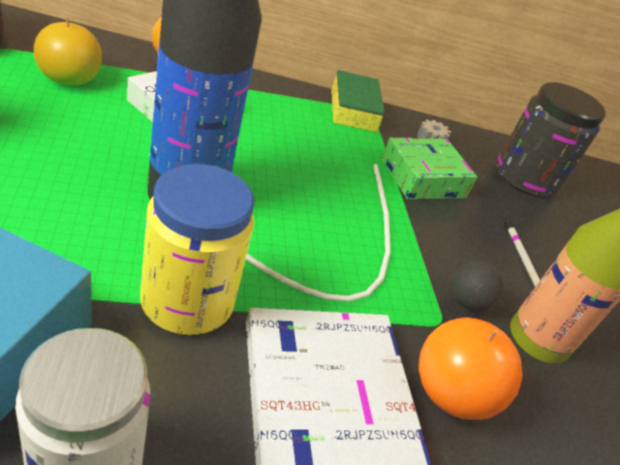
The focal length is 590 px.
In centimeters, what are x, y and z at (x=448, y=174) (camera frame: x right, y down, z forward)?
(15.4, -6.4, 65.5)

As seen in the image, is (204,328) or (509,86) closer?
(204,328)

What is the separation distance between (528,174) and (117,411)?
57.7 cm

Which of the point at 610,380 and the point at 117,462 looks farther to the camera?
the point at 610,380

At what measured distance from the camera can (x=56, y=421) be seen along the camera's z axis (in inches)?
10.84

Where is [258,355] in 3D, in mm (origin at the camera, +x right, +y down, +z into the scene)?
(-38, 90, 434)

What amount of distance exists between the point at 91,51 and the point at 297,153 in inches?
9.71

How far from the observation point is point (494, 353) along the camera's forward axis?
422 millimetres

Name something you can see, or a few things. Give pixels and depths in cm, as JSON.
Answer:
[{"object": "jar", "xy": [83, 400], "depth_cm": 28.6}, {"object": "sponge", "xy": [356, 101], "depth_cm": 73.3}]

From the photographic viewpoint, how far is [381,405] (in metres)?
0.428

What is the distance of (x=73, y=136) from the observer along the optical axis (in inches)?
23.39

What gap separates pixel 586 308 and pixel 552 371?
7.4 centimetres

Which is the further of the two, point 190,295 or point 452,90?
point 452,90

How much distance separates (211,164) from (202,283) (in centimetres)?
14.0

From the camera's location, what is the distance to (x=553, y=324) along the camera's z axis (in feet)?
1.640

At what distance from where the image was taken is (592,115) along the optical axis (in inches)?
26.06

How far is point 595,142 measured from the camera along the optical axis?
1.077 m

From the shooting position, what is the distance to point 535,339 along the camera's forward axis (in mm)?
518
